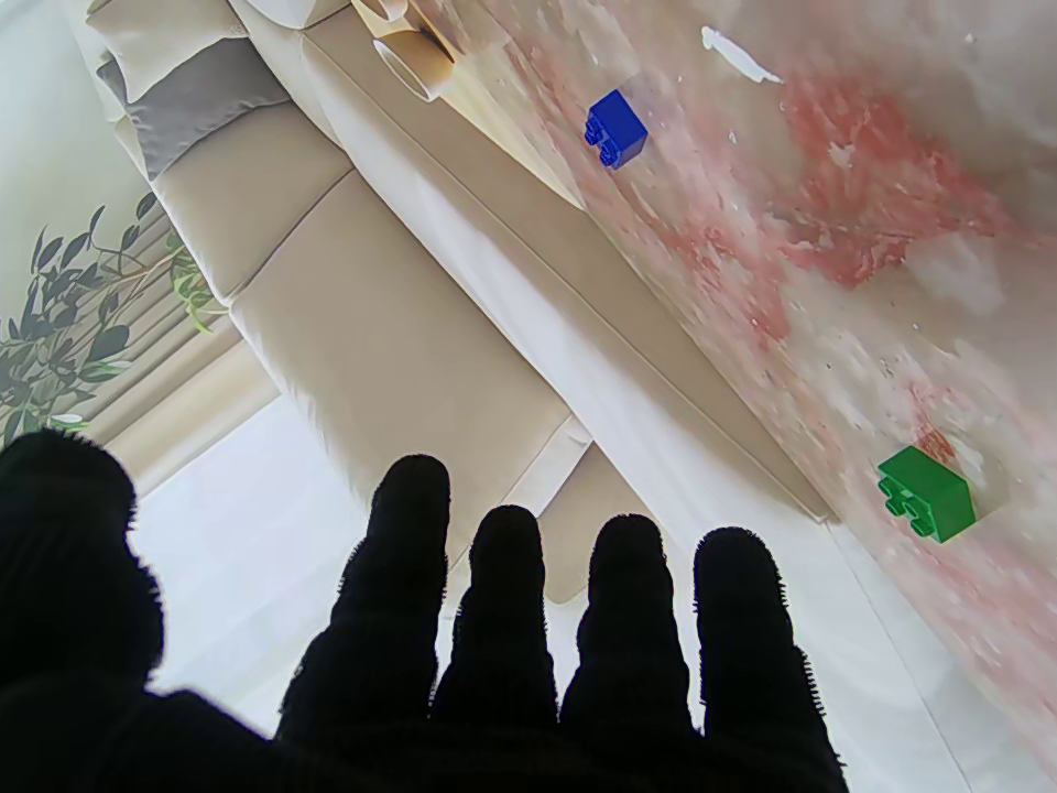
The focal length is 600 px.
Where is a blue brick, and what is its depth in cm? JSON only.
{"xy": [617, 129], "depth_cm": 34.4}
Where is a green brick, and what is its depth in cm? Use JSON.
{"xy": [925, 490], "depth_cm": 27.9}
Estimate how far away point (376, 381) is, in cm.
60.9
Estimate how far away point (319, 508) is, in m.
0.596
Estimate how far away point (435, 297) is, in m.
0.621
